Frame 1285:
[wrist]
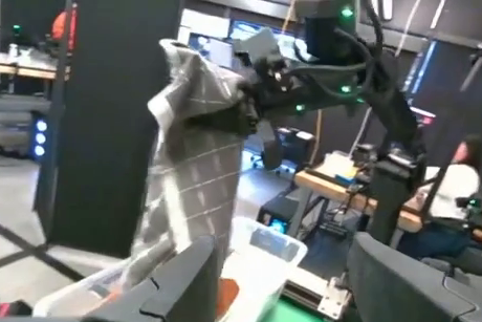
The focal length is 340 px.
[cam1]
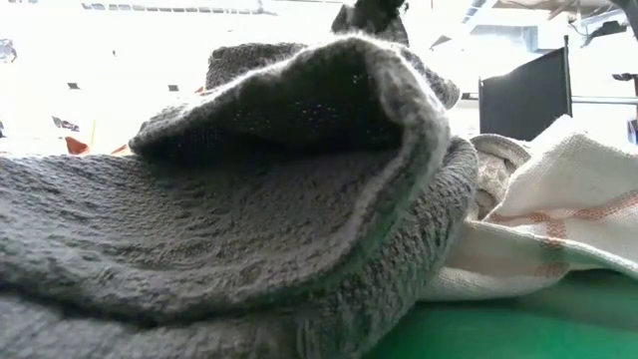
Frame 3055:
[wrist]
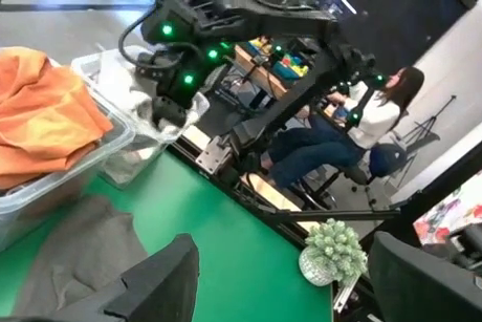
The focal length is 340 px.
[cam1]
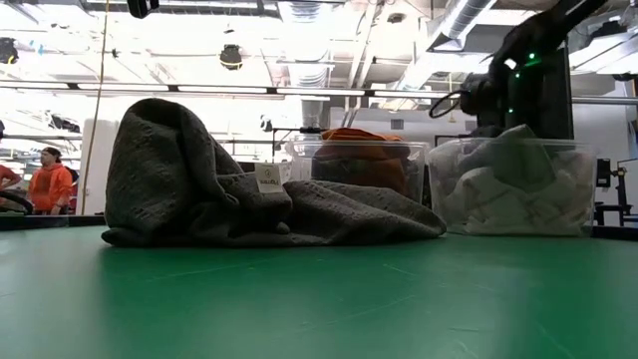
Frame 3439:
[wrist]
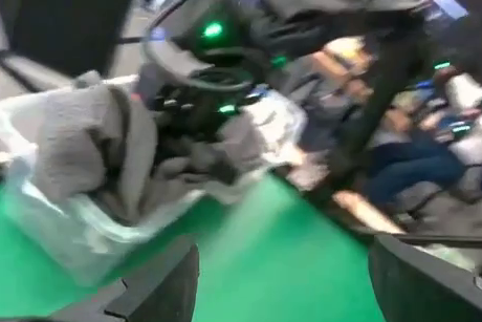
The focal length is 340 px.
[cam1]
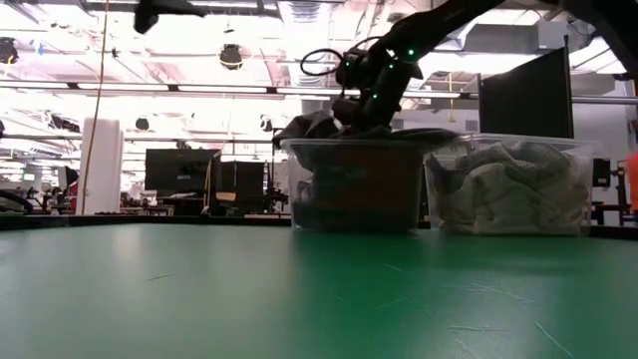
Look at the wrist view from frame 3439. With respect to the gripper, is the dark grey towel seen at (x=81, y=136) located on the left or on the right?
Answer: left
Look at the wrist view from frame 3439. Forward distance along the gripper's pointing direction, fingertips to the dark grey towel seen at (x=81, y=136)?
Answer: 9.0 in
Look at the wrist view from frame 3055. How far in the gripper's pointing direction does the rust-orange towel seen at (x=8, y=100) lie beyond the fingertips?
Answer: 11.7 in
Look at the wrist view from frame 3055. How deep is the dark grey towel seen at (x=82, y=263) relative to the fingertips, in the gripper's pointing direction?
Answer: 12.0 in
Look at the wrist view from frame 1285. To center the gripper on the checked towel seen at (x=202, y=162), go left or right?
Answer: left
